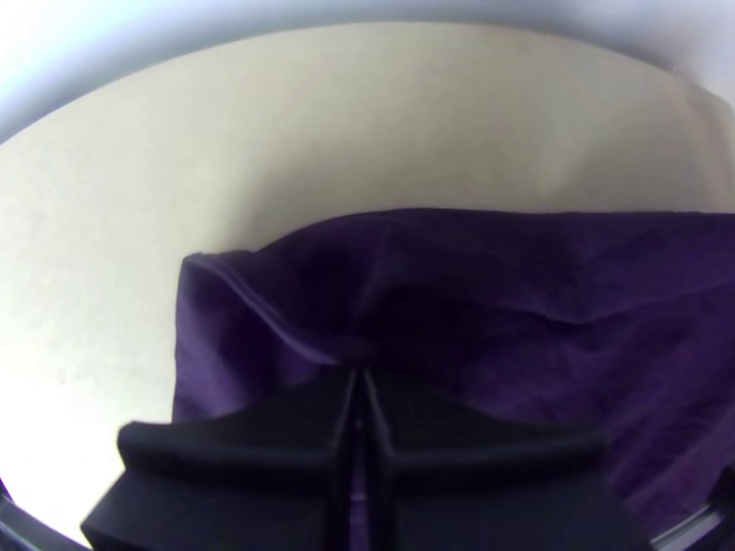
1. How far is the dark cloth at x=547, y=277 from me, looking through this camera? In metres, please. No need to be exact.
0.16 m from the camera.
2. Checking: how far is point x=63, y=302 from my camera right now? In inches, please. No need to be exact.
About 5 in from the camera.
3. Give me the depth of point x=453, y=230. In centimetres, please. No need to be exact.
15 cm from the camera.
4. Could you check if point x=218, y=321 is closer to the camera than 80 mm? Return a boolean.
false
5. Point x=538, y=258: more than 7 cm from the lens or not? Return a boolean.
true
